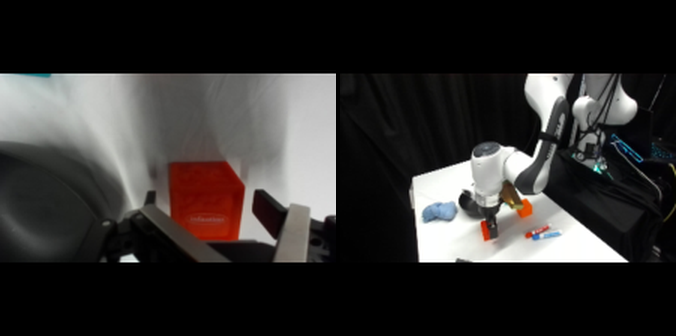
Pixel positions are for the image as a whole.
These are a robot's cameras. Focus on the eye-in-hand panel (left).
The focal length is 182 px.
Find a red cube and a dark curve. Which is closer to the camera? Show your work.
Red cube: pixel (206, 198), depth ≈ 13.9 cm
Dark curve: pixel (45, 206), depth ≈ 19.7 cm
Comparison: 13.9 < 19.7
Closer: red cube
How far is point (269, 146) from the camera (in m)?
0.170
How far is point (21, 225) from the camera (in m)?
0.204
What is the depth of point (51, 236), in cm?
21.0
